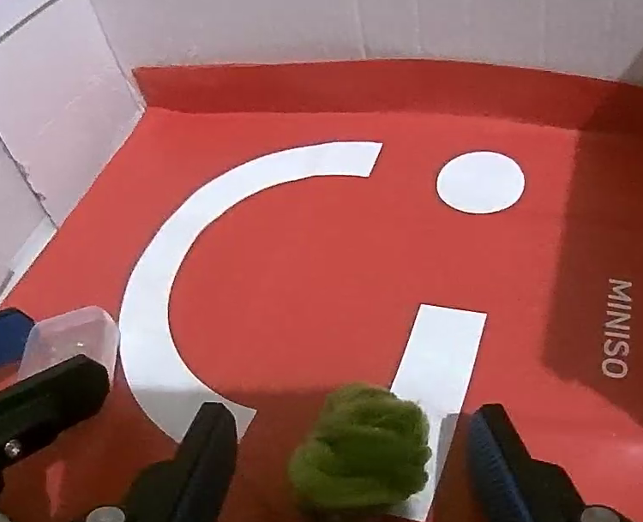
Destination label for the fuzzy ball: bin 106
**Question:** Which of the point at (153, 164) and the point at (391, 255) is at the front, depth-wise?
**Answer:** The point at (391, 255).

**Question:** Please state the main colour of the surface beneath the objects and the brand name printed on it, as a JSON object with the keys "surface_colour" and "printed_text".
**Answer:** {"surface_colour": "red", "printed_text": "MINISO"}

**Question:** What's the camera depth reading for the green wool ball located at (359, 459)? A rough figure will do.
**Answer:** 10 cm.

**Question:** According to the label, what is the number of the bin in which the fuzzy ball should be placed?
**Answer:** Bin 106

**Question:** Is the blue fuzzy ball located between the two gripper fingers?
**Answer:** Yes, but the ball is green.

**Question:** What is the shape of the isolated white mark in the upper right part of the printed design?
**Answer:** A rounded oval.

